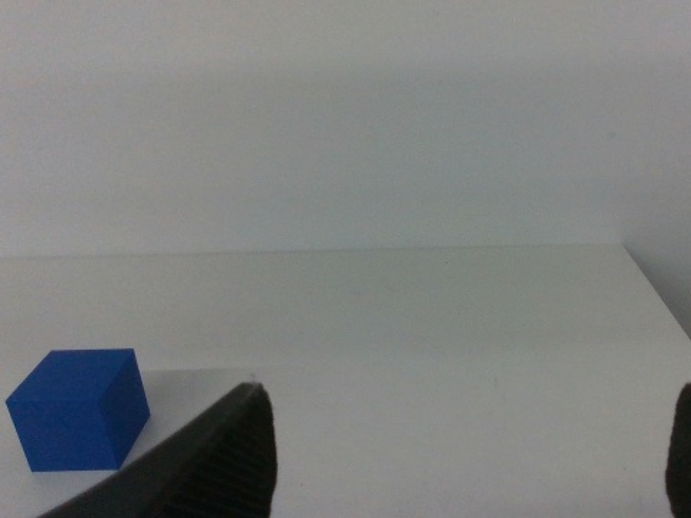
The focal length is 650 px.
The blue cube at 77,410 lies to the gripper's left.
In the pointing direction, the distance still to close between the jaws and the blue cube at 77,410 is 0.200 m.
